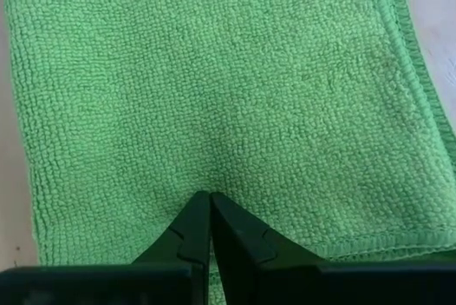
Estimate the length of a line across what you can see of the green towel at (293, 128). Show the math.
Real span ≈ 16.6 cm
Endpoints: (22, 132), (449, 126)
Span in the image = √((449 - 22)² + (132 - 126)²) = 427 px
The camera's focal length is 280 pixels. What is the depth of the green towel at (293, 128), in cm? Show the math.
Distance = focal length · real span / span in the image = 280 · 16.6 / 427 = 10.9 cm
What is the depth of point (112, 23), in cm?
11.8
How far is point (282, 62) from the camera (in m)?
0.11
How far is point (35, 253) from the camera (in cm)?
11.7
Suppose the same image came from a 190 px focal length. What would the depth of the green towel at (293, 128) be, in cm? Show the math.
Distance = focal length · real span / span in the image = 190 · 16.6 / 427 = 7.4 cm
